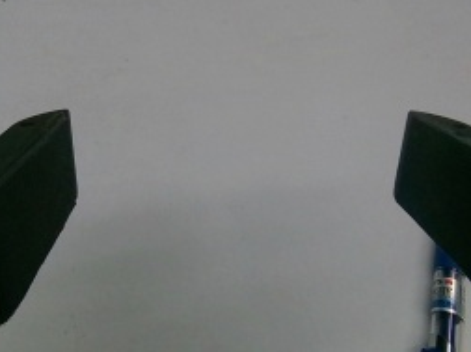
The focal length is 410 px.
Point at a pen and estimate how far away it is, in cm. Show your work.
Location: (447, 297)
Endpoints: (432, 299), (461, 303)
Size in the image = sqrt((461 - 432)^2 + (303 - 299)^2) = 29 px
Actual size ≈ 1.2 cm
Distance = focal length * actual size / size in the image = 410 * 1.2 / 29 = 17.0 cm
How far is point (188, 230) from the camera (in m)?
0.177
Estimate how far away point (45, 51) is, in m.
0.237
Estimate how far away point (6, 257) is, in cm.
7.0
